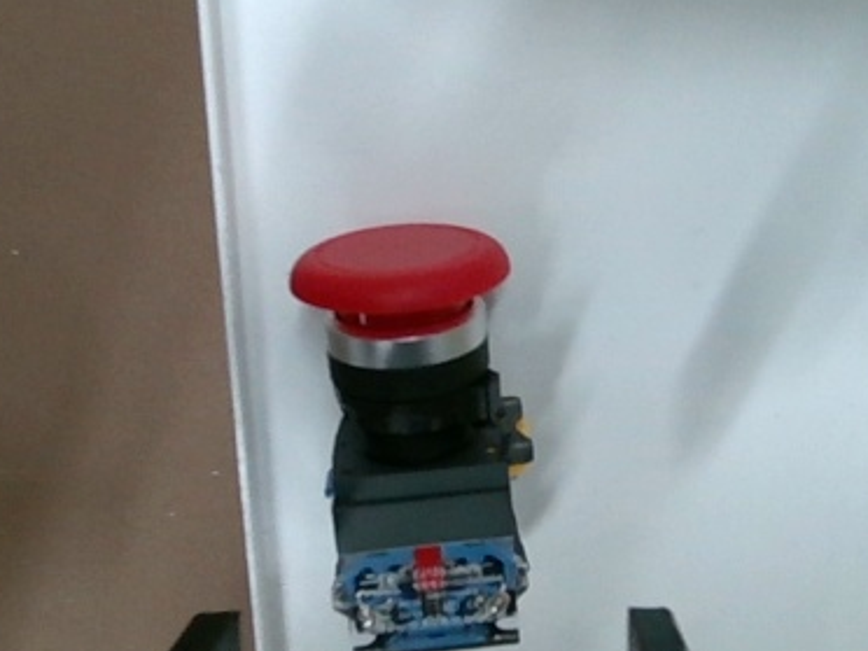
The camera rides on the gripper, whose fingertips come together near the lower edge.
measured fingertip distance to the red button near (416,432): 0.084 m
